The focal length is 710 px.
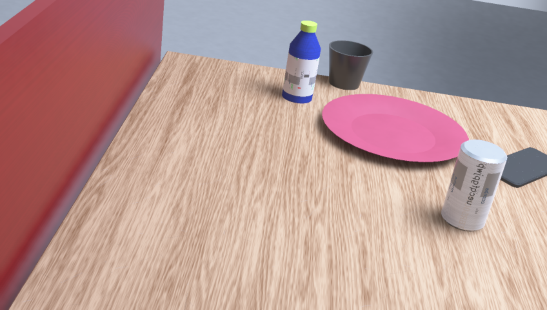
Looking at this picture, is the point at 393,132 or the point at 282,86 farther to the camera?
the point at 282,86

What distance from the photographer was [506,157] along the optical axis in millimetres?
996

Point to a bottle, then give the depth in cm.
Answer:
[302, 65], 132.1 cm

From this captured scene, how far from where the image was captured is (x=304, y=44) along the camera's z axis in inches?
51.51

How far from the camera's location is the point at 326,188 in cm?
108.8

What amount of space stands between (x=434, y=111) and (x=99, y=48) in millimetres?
663

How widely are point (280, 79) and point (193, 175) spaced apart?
1.456 ft

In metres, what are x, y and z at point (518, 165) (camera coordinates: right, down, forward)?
(0.428, 0.019, 1.232)

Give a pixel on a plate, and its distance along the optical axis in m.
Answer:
(395, 127), 1.311 m

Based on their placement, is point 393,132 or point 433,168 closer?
point 433,168

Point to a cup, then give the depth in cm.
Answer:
(348,66), 141.5 cm

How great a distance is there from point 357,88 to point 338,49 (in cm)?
9.2

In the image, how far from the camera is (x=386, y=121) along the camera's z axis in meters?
1.329

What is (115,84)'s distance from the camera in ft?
3.810

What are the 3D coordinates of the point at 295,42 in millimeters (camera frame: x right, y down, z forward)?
(42, -209, 1316)

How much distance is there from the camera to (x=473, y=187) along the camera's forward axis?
99.8cm

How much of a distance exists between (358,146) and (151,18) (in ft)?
1.594

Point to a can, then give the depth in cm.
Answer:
[473,185], 99.6 cm

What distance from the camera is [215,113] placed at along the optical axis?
1.267m

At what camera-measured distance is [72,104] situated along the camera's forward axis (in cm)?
94.0

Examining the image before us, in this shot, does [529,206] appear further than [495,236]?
Yes
